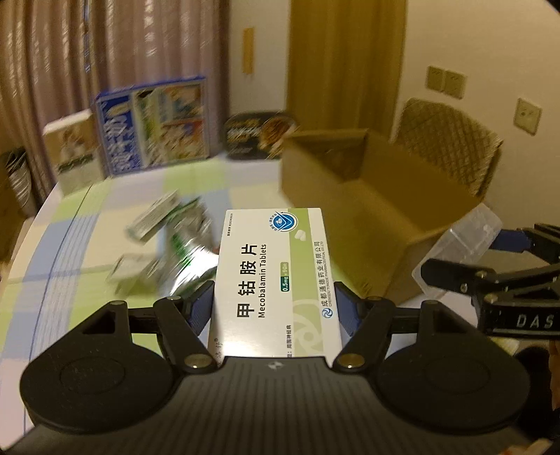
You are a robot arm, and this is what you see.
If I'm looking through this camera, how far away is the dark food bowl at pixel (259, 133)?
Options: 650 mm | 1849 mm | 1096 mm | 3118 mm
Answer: 650 mm
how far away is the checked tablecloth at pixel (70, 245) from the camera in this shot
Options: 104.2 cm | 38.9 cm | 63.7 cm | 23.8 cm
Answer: 38.9 cm
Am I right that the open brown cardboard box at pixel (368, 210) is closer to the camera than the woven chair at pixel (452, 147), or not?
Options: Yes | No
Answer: Yes
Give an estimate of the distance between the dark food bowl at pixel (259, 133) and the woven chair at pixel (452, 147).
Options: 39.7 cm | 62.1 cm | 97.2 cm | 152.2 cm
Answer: 62.1 cm
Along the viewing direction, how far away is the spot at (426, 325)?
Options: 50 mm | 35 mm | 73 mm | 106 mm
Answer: 73 mm
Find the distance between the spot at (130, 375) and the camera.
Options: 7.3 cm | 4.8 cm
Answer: 4.8 cm
